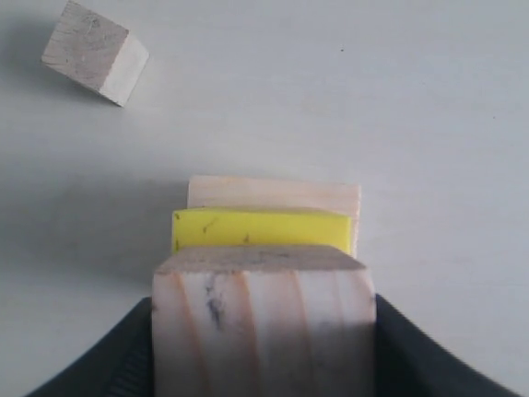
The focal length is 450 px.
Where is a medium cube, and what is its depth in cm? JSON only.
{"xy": [264, 350], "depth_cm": 9.8}
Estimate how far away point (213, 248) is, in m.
0.141
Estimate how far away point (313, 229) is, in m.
0.151
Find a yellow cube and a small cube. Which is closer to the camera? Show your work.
Yellow cube: pixel (259, 231), depth ≈ 15.1 cm
Small cube: pixel (96, 52), depth ≈ 24.7 cm
Comparison: 15.1 < 24.7
Closer: yellow cube
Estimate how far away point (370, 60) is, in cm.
28.4
